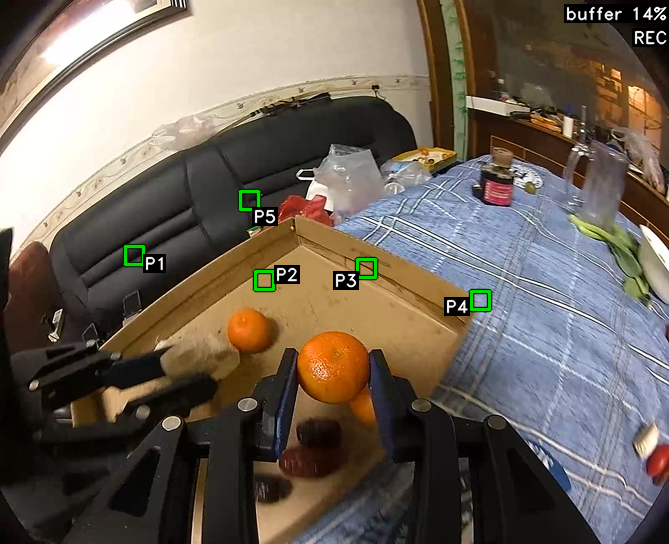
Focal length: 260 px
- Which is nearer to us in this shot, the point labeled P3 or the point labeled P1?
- The point labeled P3.
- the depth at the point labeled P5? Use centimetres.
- Around 88.2 cm.
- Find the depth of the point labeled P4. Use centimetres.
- Around 20.4 cm.
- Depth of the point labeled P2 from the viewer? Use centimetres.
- Around 25.2 cm.
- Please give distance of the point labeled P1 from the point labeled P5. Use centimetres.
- Around 51.3 cm.
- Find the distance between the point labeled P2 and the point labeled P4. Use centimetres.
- Around 20.8 cm.
